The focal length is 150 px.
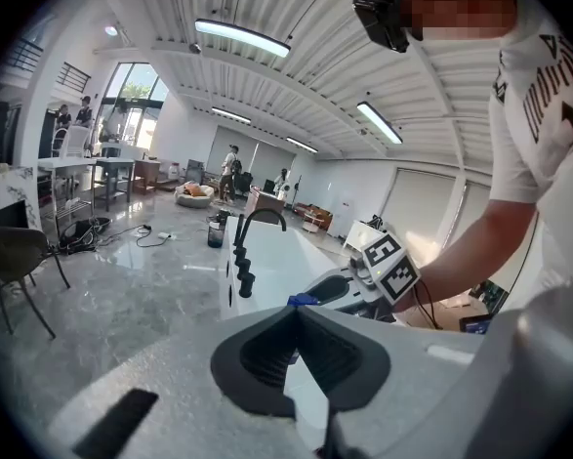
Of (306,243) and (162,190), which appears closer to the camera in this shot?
(306,243)

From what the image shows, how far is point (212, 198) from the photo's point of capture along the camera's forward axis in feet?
10.93

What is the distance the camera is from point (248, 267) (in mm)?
580

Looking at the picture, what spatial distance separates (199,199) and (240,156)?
9.686ft

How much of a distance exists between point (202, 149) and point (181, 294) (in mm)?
5448

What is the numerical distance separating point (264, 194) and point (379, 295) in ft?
7.63

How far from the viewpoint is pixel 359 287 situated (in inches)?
8.02

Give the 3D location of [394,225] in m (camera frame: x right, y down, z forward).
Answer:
(2.806, -0.134, 3.269)

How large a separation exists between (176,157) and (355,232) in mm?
6522

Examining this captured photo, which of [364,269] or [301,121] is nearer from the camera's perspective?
[364,269]

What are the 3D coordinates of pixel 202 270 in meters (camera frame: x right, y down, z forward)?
(-0.854, 0.404, 1.361)

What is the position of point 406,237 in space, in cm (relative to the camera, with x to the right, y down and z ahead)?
(291.4, 18.4, 294.2)

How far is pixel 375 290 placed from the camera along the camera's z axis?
0.18m

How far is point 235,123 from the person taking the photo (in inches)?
177.85

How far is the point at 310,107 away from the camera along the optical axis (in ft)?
9.41

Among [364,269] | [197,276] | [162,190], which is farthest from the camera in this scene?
[162,190]

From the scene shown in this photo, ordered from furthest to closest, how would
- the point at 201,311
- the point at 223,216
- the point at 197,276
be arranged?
the point at 223,216 > the point at 197,276 > the point at 201,311

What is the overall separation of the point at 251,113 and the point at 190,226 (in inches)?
145.94

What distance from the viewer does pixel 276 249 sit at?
154.5cm

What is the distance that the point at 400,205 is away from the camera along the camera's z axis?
319.9 cm

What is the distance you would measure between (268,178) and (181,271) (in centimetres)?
505.7

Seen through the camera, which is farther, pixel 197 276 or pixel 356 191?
pixel 356 191

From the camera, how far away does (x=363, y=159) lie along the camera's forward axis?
4.25m
